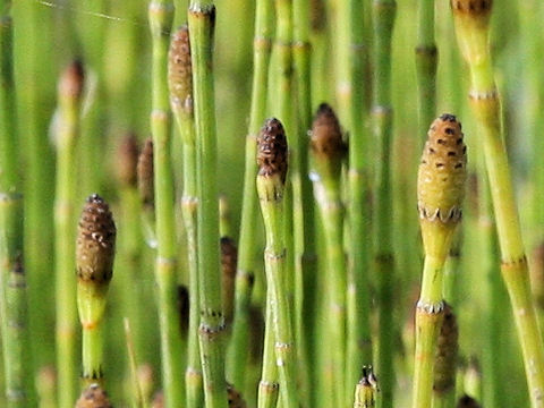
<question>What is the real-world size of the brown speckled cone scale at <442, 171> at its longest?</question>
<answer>about 1.5 cm</answer>
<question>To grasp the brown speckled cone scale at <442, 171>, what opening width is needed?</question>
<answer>about 0.6 cm</answer>
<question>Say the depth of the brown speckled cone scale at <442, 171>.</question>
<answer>about 23.0 cm</answer>
